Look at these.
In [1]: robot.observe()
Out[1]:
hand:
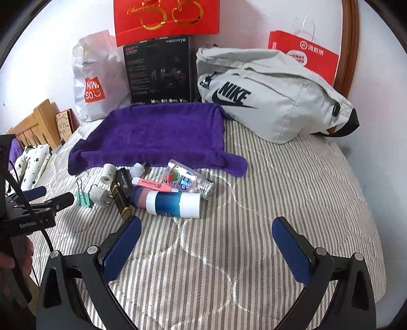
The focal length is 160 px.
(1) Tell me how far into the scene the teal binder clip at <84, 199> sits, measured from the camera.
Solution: 21.9 centimeters.
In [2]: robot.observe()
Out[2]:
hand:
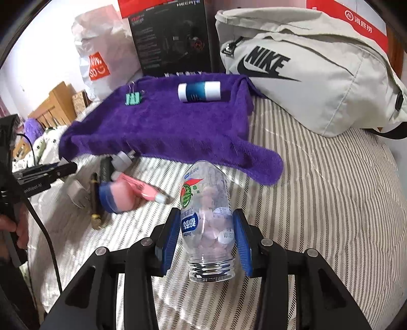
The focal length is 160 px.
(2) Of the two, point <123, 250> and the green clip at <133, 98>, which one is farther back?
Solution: The green clip at <133, 98>.
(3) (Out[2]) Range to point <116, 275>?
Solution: 6.2 centimeters.
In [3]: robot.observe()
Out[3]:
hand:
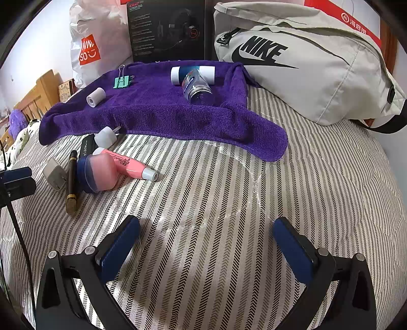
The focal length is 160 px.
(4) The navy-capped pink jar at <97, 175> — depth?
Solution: 11.1 centimeters.
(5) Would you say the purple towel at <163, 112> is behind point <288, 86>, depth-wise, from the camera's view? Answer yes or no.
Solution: No.
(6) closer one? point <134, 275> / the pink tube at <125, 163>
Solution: Point <134, 275>.
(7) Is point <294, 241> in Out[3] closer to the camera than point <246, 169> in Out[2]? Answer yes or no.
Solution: Yes.
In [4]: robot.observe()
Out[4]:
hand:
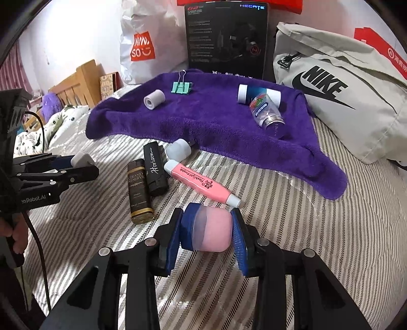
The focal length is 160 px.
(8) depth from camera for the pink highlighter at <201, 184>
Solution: 14.7 centimeters.
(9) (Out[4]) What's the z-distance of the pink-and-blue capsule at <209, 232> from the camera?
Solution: 9.7 centimeters.
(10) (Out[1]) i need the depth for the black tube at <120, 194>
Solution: 22.6 centimeters.
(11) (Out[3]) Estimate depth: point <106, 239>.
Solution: 7.0 centimeters.
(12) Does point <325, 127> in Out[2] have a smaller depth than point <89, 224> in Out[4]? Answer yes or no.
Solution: No.
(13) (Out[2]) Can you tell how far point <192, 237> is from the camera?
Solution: 9.7 centimeters.
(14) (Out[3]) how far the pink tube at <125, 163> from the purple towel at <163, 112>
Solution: 6.2 centimeters.
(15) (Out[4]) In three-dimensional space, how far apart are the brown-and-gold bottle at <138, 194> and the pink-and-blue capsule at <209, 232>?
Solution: 8.2 centimeters.
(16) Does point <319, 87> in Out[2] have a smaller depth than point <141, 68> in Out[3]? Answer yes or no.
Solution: Yes.
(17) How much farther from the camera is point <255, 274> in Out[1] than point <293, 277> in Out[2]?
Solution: 6.2 centimeters.
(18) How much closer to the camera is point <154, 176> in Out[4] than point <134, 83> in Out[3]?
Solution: 11.4 centimeters.
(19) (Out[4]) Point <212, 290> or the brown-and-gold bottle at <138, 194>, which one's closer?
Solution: Point <212, 290>.
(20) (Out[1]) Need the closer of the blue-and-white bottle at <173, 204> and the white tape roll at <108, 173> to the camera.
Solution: The blue-and-white bottle.
